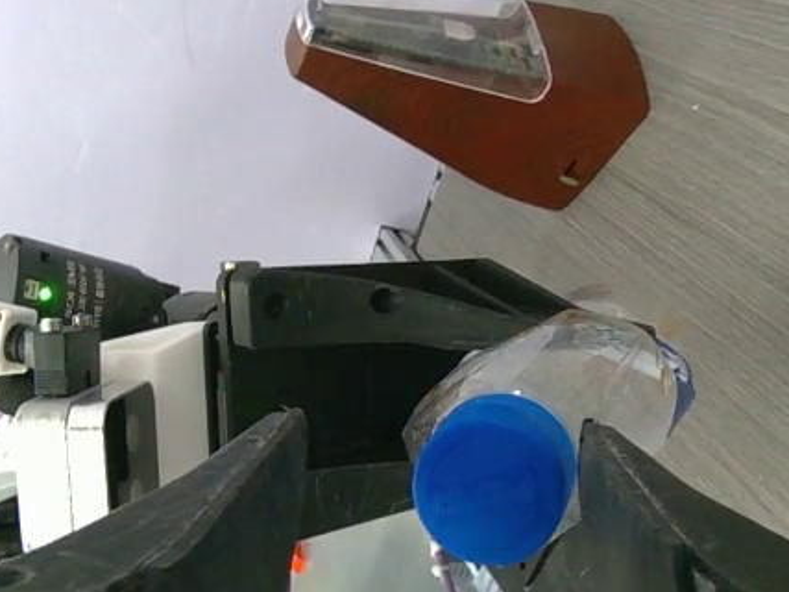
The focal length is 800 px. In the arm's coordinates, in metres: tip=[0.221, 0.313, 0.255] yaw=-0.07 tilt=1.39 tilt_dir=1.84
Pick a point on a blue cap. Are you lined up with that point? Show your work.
Blue cap: at (496, 461)
Where the gripper would land if lowered vertically: (440, 433)
Offset right in the image ≈ 0.007 m
Offset up in the image ≈ -0.005 m
Image right, in the arm's axes = (cos(yaw), sin(yaw)) = (cos(-0.07), sin(-0.07)) = (0.998, -0.070)
Image up, in the arm's axes = (-sin(yaw), cos(yaw)) = (0.070, 0.998)
Move = offset right × image right + offset up × image up = 0.007 × (0.998, -0.070) + (-0.005) × (0.070, 0.998) = (0.007, -0.005) m
Goal = tip + move = (0.221, 0.313) + (0.007, -0.005) = (0.228, 0.308) m
Length of the move = √(0.007² + (-0.005)²) = 0.009 m
Lined up (within 0.02 m)? 0.009 < 0.02, so yes
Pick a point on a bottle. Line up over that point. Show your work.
Bottle: at (582, 369)
Where the gripper would land if lowered vertically: (440, 433)
Offset right in the image ≈ -0.031 m (as if seen from straight overhead; perspective puts the point's pixel right of the landing spot)
Offset up in the image ≈ 0.029 m
Image right, in the arm's axes = (cos(yaw), sin(yaw)) = (cos(-0.07), sin(-0.07)) = (0.998, -0.070)
Image up, in the arm's axes = (-sin(yaw), cos(yaw)) = (0.070, 0.998)
Move = offset right × image right + offset up × image up = -0.031 × (0.998, -0.070) + 0.029 × (0.070, 0.998) = (-0.029, 0.031) m
Goal = tip + move = (0.221, 0.313) + (-0.029, 0.031) = (0.192, 0.344) m
Length of the move = √((-0.029)² + 0.031²) = 0.042 m
Already lined up (within 0.02 m)? 0.042 ≥ 0.02, so no
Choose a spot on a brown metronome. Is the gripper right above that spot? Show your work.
Brown metronome: at (496, 80)
Where the gripper would land if lowered vertically: (440, 433)
Offset right in the image ≈ -0.191 m (as if seen from straight overhead; perspective puts the point's pixel right of the landing spot)
Offset up in the image ≈ 0.245 m
Image right, in the arm's axes = (cos(yaw), sin(yaw)) = (cos(-0.07), sin(-0.07)) = (0.998, -0.070)
Image up, in the arm's axes = (-sin(yaw), cos(yaw)) = (0.070, 0.998)
Move = offset right × image right + offset up × image up = -0.191 × (0.998, -0.070) + 0.245 × (0.070, 0.998) = (-0.173, 0.258) m
Goal = tip + move = (0.221, 0.313) + (-0.173, 0.258) = (0.048, 0.571) m
Length of the move = √((-0.173)² + 0.258²) = 0.311 m
Lined up (within 0.02 m)? 0.311 ≥ 0.02, so no
